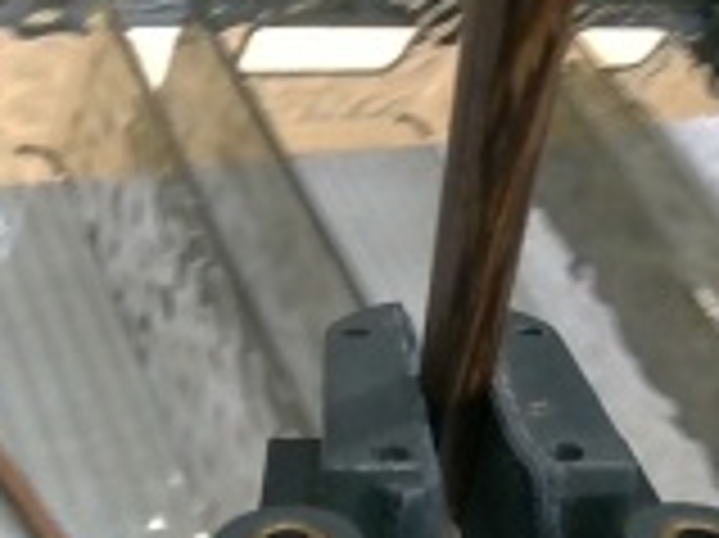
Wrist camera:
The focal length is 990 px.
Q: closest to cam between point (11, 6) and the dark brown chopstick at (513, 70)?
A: The dark brown chopstick at (513, 70), I think.
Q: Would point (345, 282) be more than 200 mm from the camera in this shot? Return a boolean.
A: true
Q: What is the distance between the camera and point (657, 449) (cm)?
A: Point (657, 449) sits about 39.0 cm away.
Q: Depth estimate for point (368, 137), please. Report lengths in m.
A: Looks like 0.448 m.
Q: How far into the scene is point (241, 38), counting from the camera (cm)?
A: 37.2 cm.
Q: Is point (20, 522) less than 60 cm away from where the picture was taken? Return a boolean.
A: true
